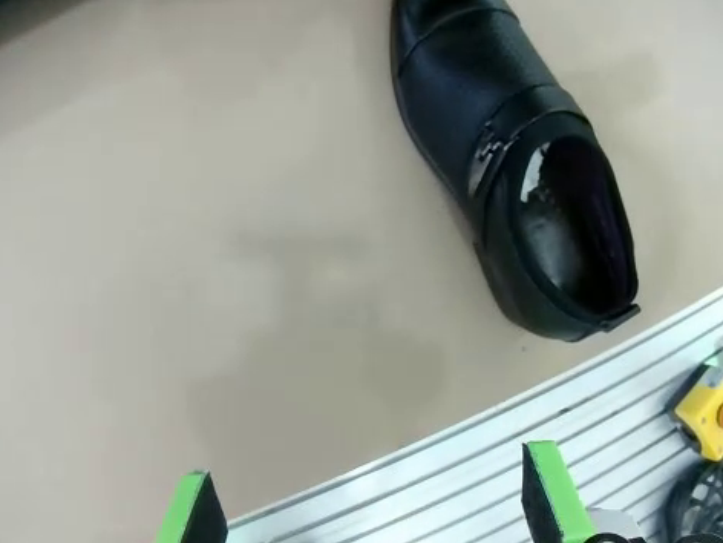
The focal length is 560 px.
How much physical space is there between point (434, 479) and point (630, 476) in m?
0.24

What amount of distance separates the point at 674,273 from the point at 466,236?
0.18 meters

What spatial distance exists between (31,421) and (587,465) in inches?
20.75

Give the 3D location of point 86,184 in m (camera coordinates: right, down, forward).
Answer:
(-0.179, -0.059, 0.329)

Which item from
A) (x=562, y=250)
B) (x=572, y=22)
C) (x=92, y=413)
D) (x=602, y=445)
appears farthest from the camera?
(x=602, y=445)

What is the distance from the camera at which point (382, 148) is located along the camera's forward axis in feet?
1.18

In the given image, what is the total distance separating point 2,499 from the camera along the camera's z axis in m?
0.32

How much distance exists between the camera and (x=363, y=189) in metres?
0.36

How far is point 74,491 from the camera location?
330 mm

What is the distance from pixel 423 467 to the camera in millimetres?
505

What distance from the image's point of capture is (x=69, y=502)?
32.9 cm

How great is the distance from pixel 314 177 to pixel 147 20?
16.0 centimetres

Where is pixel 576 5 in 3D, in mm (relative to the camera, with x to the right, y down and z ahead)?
(167, -210, 379)

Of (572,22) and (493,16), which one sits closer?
(493,16)

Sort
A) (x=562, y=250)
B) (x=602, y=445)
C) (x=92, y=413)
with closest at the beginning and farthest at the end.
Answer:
(x=562, y=250) < (x=92, y=413) < (x=602, y=445)

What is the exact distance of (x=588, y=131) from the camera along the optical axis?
0.912 feet

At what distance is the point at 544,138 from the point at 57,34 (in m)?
0.32

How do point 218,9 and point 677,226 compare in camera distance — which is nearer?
point 218,9

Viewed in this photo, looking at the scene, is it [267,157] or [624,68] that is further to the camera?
[624,68]

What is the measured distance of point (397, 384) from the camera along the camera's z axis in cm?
36.3

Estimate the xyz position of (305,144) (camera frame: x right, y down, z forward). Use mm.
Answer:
(-36, -82, 351)

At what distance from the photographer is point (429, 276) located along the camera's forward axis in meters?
0.36

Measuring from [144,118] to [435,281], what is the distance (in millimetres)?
220
